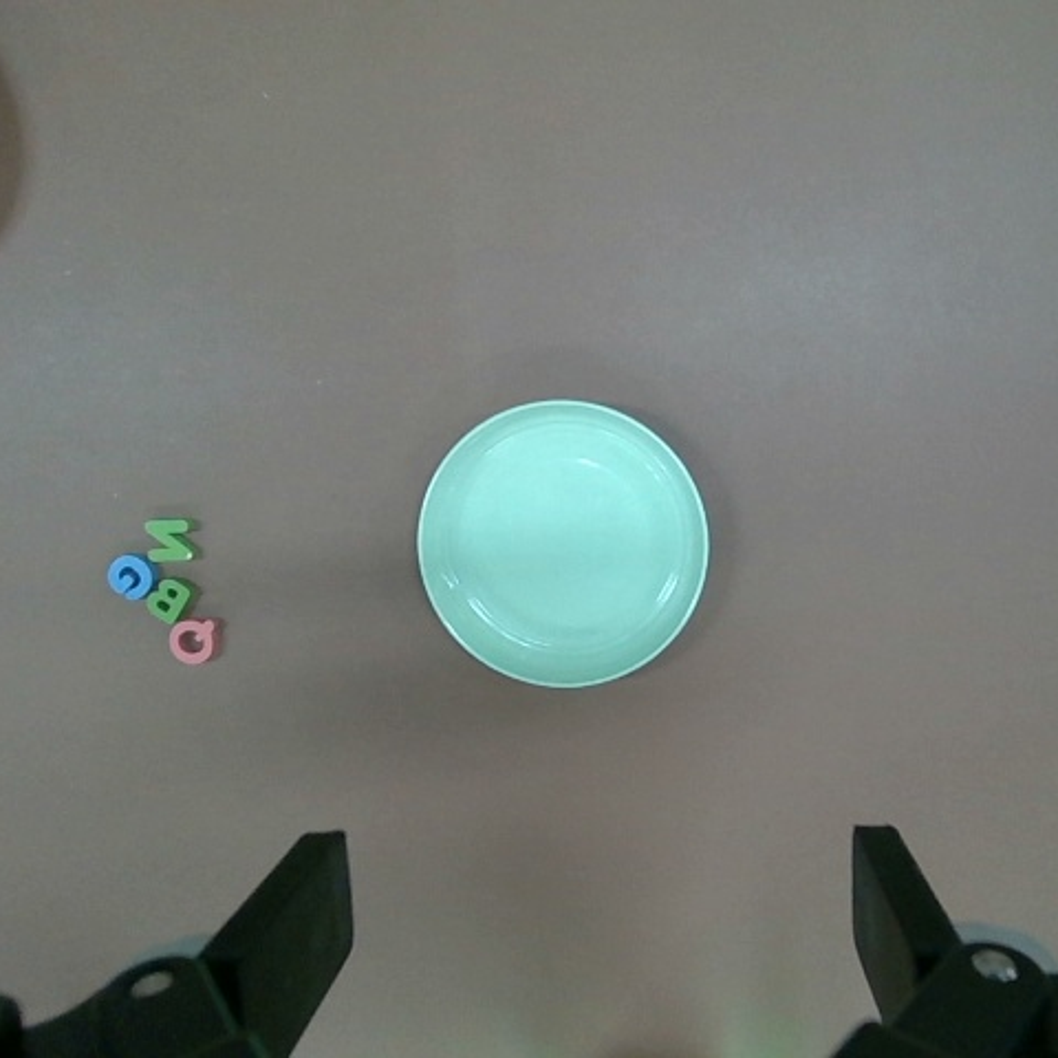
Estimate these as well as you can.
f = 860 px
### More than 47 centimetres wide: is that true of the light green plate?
No.

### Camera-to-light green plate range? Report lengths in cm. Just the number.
60.3

